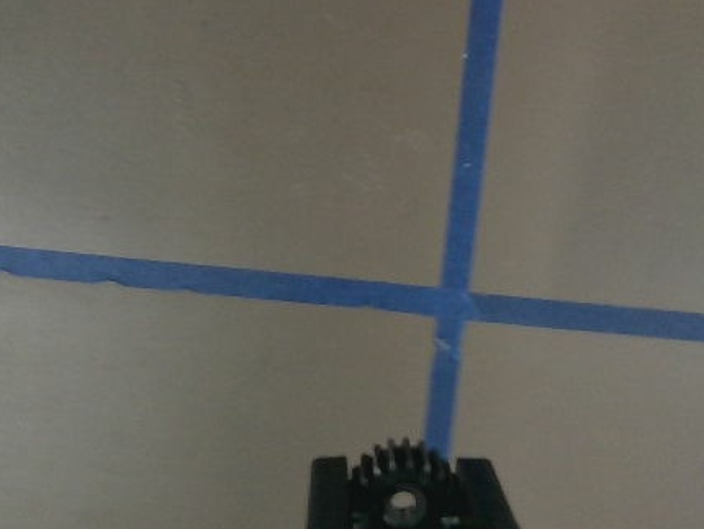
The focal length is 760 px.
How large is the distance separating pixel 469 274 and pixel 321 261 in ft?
0.163

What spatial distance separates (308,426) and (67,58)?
147 mm

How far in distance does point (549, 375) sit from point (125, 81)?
0.566 feet

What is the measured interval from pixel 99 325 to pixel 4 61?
0.299 feet

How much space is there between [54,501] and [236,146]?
14.6 cm

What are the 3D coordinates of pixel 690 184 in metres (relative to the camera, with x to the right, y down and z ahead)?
(0.111, -0.026, 0.249)

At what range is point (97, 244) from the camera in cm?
25.4

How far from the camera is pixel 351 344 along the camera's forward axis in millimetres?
263

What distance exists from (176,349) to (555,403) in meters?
0.133

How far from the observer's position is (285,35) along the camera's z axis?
237 millimetres

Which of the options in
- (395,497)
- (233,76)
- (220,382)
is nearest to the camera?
(395,497)

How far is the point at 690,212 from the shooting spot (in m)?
0.252

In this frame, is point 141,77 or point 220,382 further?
point 220,382

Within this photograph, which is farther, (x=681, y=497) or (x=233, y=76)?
(x=681, y=497)

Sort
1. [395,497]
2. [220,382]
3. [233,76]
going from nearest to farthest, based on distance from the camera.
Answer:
[395,497] → [233,76] → [220,382]

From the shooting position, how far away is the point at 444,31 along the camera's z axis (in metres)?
0.237

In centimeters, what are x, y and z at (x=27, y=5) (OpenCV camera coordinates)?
(-10.2, -8.1, 23.4)

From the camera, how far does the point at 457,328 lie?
26.1 cm

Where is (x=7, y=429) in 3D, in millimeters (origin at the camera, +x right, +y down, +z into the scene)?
(-122, 58, 270)

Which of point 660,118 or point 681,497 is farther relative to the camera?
point 681,497

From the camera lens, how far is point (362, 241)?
0.254 meters

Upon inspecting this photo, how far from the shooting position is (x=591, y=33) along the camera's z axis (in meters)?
0.237

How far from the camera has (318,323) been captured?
261mm
